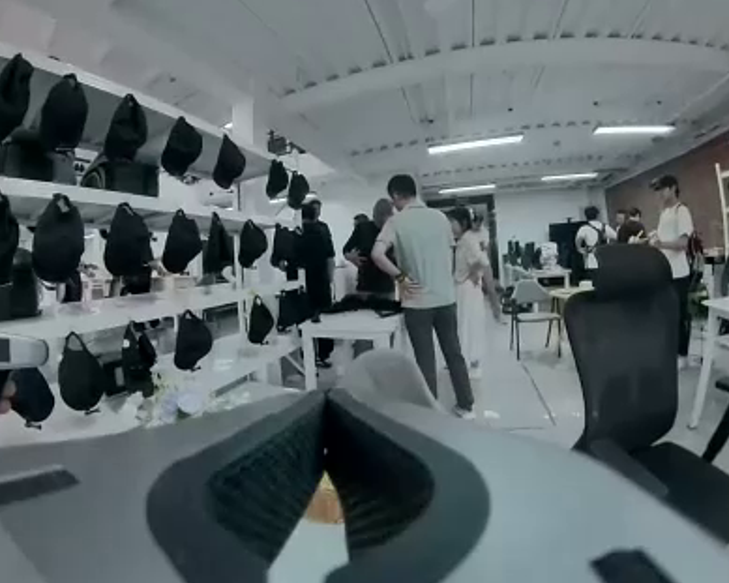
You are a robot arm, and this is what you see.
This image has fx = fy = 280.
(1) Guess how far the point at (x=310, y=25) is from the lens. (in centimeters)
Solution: 155.1 cm
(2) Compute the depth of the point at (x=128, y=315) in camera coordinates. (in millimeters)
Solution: 820 mm
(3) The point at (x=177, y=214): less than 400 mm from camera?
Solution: No
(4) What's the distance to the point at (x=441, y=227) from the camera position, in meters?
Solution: 1.813 m
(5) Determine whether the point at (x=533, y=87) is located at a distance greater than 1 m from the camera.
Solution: Yes
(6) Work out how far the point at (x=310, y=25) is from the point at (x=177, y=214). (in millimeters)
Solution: 1819 mm
